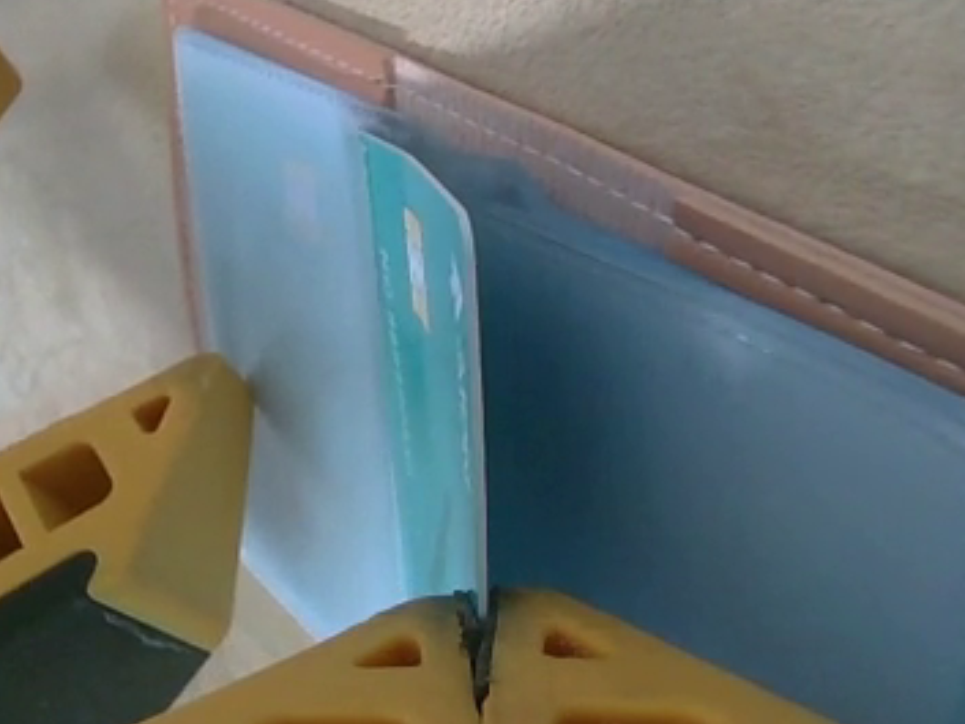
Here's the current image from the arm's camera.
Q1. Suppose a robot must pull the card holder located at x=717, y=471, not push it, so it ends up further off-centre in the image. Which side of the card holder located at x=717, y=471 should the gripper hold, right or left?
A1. right

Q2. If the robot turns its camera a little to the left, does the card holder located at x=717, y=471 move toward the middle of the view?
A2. no

